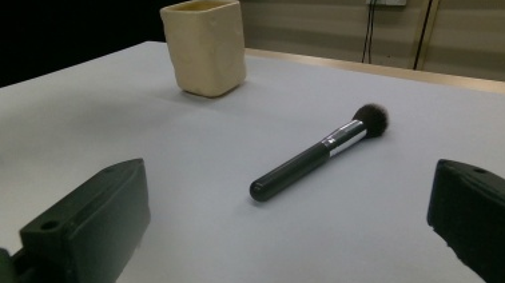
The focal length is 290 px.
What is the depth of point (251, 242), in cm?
19.6
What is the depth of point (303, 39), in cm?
158.1
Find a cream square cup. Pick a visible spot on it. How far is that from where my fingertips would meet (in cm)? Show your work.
Where the fingertips would meet: pixel (284, 166), depth ≈ 11.2 cm
Cream square cup: pixel (203, 32), depth ≈ 33.4 cm
Ahead = object depth − fingertip depth = 33.4 − 11.2 = 22.2 cm
Right of the fingertips ≈ -7.5 cm
Down from the fingertips ≈ -14.1 cm
Total distance = √(ahead² + right² + down²) = √(22.2² + (-7.5)² + (-14.1)²) = 27.3 cm
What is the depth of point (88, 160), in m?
0.29
